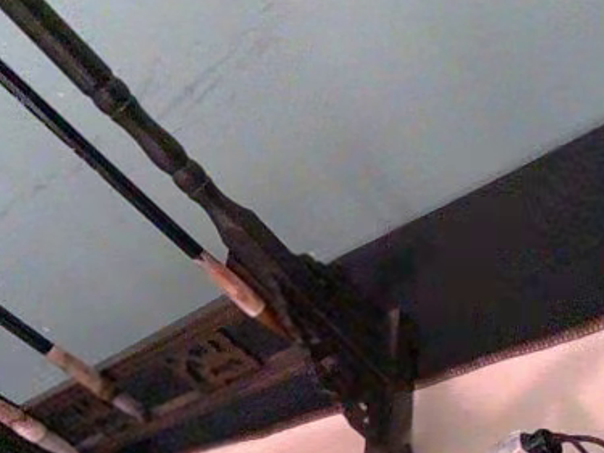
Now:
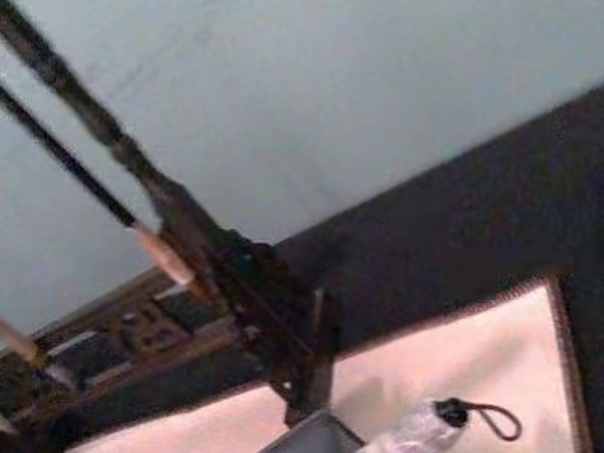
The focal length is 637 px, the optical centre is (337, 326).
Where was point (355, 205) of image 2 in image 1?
[426, 213]
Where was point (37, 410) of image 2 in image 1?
[105, 439]
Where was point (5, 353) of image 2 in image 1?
[71, 384]
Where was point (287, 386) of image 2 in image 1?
[366, 420]
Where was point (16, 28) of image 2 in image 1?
[73, 51]
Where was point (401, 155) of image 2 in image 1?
[477, 158]
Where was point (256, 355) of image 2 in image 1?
[334, 390]
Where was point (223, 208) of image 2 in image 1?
[288, 219]
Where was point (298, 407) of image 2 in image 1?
[379, 442]
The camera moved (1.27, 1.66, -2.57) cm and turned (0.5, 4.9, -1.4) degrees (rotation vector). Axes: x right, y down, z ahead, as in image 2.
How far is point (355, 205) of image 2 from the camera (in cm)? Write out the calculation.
In image 1: (426, 213)
Lens distortion: small
Corrected for the turn = (426, 213) rotated by (-0.5, -4.9, 1.4) degrees = (374, 221)
Shift in x = 374 − 355 = 19 px
Pixels from centre = 374 − 337 = 37 px
Depth = (focal length × move right − pixels from centre × move ahead) ÷ shift = (637 × 1.27 − 37 × (-2.57)) ÷ 19 = (808.99 − (-95.09)) ÷ 19 = 904.08 ÷ 19 = 47.6 cm
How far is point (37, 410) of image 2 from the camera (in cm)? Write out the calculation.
In image 1: (105, 439)
Lens distortion: small
Corrected for the turn = (105, 439) rotated by (-0.5, -4.9, 1.4) degrees = (38, 442)
Shift in y = 442 − 410 = 32 px
Pixels from centre = 442 − 326 = 116 px
Depth = (focal length × move down − pixels from centre × move ahead) ÷ shift = (637 × 1.66 − 116 × (-2.57)) ÷ 32 = (1057.42 − (-298.12)) ÷ 32 = 1355.54 ÷ 32 = 42.4 cm
